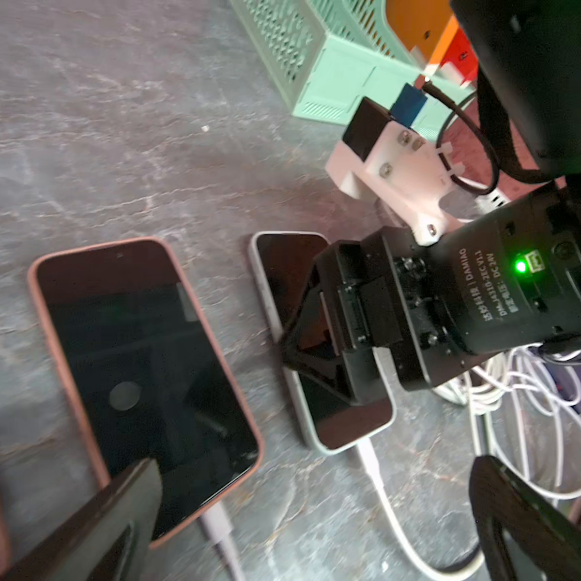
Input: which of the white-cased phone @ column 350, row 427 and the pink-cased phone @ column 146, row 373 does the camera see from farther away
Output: the white-cased phone
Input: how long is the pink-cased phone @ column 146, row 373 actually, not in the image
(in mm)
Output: approx. 153 mm
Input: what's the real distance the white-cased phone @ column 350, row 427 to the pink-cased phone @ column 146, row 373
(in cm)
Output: approx. 13.3 cm
